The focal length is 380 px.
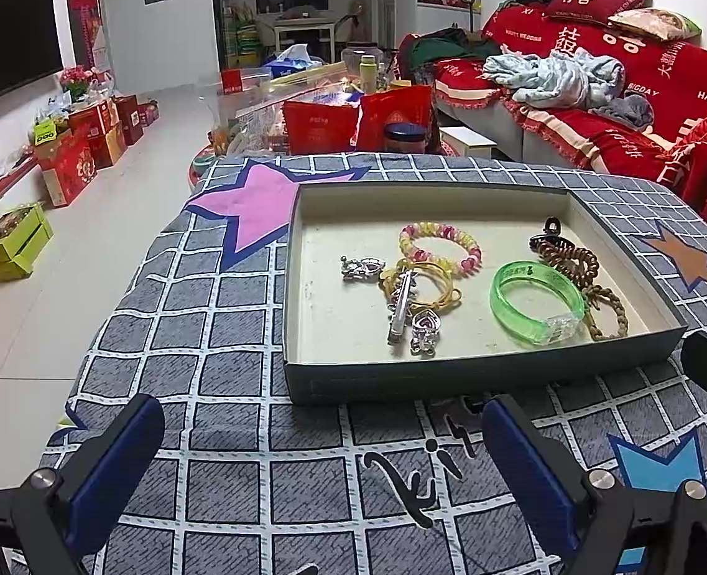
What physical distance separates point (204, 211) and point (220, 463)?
27.9 cm

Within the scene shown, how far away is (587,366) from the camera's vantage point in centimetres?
21.1

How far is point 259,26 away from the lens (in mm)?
4493

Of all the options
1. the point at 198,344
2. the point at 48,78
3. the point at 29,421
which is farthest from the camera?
the point at 48,78

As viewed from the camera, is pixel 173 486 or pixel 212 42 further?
pixel 212 42

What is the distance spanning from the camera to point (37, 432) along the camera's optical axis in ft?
2.278

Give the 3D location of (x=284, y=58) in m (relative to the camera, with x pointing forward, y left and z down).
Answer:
(1.032, 0.203, -0.714)

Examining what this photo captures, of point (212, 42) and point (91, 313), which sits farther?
point (212, 42)

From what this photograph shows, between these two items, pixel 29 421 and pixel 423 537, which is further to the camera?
pixel 29 421

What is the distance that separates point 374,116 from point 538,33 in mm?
2142

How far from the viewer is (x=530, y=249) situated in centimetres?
32.7

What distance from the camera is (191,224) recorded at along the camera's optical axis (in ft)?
1.188

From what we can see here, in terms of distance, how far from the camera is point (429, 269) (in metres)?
0.293

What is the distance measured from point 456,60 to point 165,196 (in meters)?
2.084

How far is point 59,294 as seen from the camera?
1.107 m

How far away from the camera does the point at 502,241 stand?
1.103 feet

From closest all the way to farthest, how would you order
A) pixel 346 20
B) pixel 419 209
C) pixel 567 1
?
pixel 419 209, pixel 567 1, pixel 346 20

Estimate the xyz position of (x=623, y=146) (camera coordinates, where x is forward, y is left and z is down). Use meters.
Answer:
(0.999, -0.924, -0.469)

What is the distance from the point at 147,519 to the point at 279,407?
0.098 meters

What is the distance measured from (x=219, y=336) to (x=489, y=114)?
1906 millimetres

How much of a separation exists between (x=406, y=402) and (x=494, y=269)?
0.149 meters

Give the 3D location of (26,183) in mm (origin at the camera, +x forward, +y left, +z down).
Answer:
(1423, 1712, -556)

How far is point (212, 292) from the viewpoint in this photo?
0.280 m
